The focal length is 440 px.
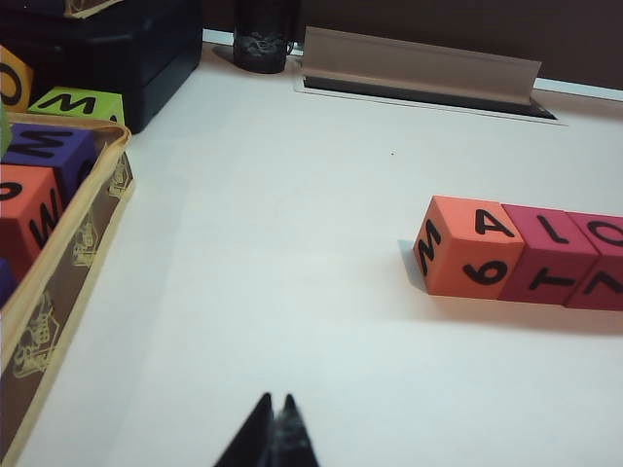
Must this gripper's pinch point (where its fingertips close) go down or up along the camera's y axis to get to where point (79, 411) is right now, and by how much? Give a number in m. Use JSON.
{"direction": "down", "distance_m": 0.044}

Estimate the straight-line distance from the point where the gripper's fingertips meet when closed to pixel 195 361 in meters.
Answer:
0.156

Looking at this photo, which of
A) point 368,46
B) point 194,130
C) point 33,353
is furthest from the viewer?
point 368,46

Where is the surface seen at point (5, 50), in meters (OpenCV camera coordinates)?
(-0.235, -0.138, 0.329)

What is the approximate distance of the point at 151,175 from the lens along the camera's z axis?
0.370 metres

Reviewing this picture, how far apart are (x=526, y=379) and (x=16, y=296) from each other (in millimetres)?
270

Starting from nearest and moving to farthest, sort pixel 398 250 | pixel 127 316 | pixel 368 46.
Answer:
pixel 127 316, pixel 398 250, pixel 368 46

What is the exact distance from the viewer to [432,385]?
248 millimetres

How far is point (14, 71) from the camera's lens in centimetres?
33.5

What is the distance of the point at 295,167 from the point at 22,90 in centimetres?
22.5

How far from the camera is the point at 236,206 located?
354 millimetres

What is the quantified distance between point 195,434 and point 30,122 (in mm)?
248

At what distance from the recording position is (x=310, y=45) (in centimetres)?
63.9

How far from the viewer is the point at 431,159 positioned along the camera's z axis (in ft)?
1.565

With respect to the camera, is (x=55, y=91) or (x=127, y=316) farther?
(x=55, y=91)

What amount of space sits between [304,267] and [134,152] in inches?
7.90

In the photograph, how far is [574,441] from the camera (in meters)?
0.234

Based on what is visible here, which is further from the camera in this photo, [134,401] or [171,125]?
[171,125]

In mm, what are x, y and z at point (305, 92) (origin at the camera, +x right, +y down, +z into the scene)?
(-19, -184, 574)

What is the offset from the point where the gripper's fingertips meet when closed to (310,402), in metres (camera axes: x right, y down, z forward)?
(0.004, 0.049, 0.133)

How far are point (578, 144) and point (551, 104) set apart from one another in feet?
0.474

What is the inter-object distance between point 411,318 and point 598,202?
29.3 centimetres

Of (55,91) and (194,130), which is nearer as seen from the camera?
(55,91)

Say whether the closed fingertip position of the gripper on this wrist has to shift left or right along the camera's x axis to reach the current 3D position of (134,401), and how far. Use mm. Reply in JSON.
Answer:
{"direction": "left", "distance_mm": 80}

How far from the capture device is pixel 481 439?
0.745 feet

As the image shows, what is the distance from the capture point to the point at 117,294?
265 millimetres

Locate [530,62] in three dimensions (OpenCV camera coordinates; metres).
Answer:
(0.321, -0.263, 0.679)
